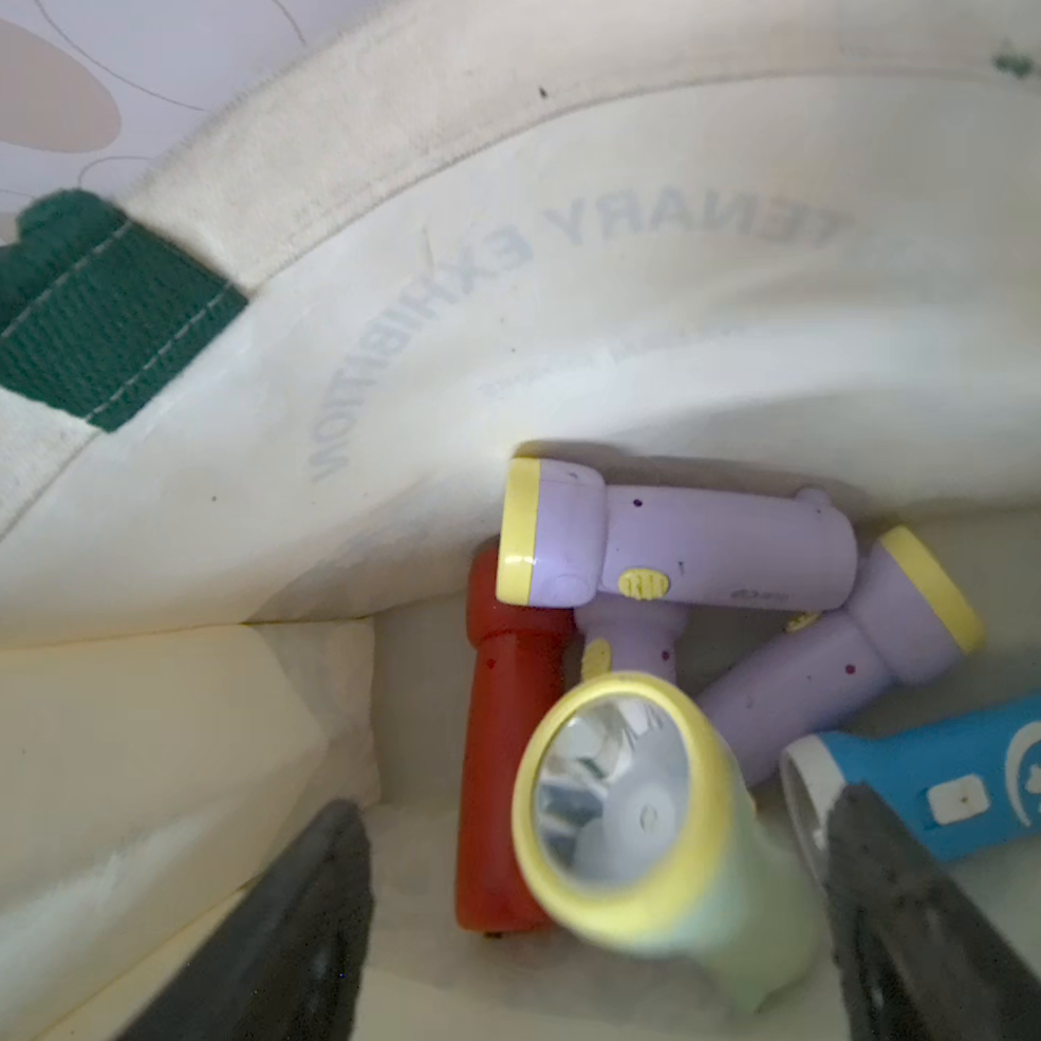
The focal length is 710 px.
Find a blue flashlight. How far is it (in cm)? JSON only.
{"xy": [1016, 772], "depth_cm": 22.1}
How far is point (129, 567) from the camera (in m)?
0.177
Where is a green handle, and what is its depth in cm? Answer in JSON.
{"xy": [81, 312], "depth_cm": 12.5}
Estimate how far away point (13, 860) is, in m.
0.139
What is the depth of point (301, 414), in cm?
18.1
